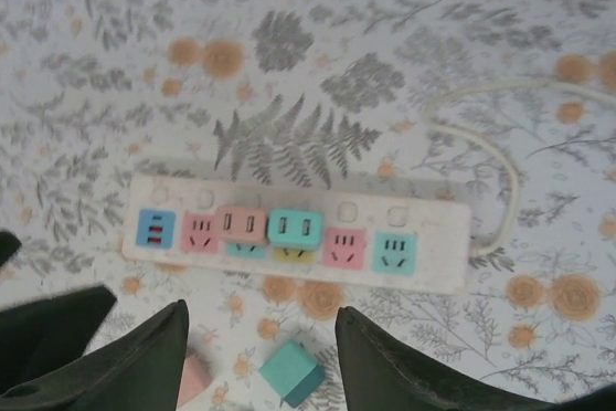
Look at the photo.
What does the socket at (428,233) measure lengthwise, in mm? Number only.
298
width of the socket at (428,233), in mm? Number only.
76
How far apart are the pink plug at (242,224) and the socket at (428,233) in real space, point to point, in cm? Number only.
15.6
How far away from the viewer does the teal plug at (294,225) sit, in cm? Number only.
33.0
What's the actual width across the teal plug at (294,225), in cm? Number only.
4.0
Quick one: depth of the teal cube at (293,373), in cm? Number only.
37.1
